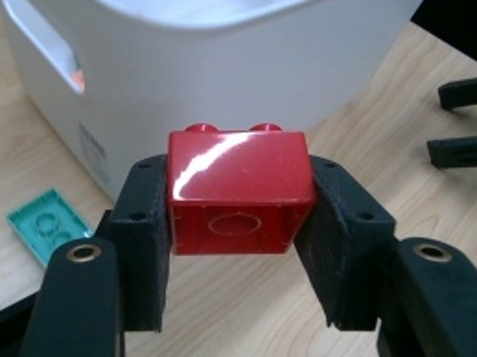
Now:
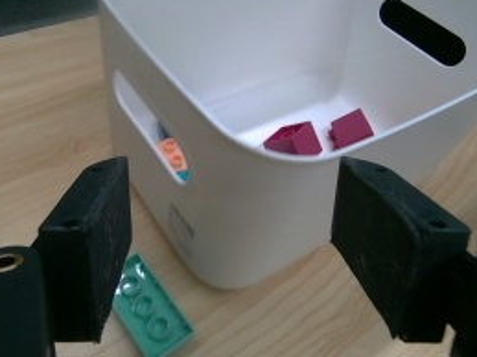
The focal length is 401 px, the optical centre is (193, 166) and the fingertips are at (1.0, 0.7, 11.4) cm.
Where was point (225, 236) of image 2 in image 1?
[135, 146]
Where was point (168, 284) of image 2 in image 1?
[91, 219]
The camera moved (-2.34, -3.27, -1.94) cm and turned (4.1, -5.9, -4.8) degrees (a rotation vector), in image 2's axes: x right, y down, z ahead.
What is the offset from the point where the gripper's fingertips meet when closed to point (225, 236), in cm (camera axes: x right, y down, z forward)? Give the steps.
Same point in image 1: (135, 146)
Lens distortion: small
With the camera's turn undone = (135, 146) rotated by (-4.1, 5.9, 4.8) degrees = (177, 172)
Disparity in y = 172 - 236 = -64 px
Pixels from centre = 172 - 166 = 6 px
Depth = (focal length × move down - pixels from centre × move ahead) / disparity = (401 × (-3.27) - 6 × (-1.94)) / (-64) = (-1311.27 - (-11.64)) / (-64) = -1299.63 / (-64) = 20.3 cm
Right of the camera = (x - centre x) × depth / focal length = (225 - 193) × 20.3 / 401 = 1.6 cm
Down from the camera = (y - centre y) × depth / focal length = (236 - 166) × 20.3 / 401 = 3.5 cm
From the fingertips = (right, down, depth) - fingertips = (1.6, 3.5, 20.3) - (1.0, 0.7, 11.4) = (0.6, 2.8, 8.9) cm
Between the fingers? no
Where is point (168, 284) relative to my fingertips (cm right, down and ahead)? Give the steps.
Same point in image 1: (91, 219)
Lens distortion: small
With the camera's turn undone = (91, 219) rotated by (-4.1, 5.9, 4.8) degrees = (128, 240)
Disparity in y = 240 - 284 = -44 px
Pixels from centre = 240 - 166 = 74 px
Depth = (focal length × move down - pixels from centre × move ahead) / disparity = (401 × (-3.27) - 74 × (-1.94)) / (-44) = (-1311.27 - (-143.56)) / (-44) = -1167.71 / (-44) = 26.5 cm
Right of the camera = (x - centre x) × depth / focal length = (168 - 193) × 26.5 / 401 = -1.7 cm
Down from the camera = (y - centre y) × depth / focal length = (284 - 166) × 26.5 / 401 = 7.8 cm
From the fingertips = (right, down, depth) - fingertips = (-1.7, 7.8, 26.5) - (1.0, 0.7, 11.4) = (-2.7, 7.1, 15.1) cm
Between the fingers? no
